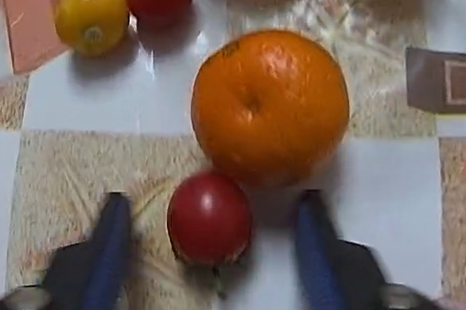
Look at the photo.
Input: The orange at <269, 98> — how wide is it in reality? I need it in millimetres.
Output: 37mm or so.
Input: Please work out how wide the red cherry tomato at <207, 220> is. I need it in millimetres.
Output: Probably around 20mm.
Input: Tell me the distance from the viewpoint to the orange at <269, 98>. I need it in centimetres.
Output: 10.7cm or so.
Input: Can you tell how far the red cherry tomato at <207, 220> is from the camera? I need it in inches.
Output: Looks like 4.4in.
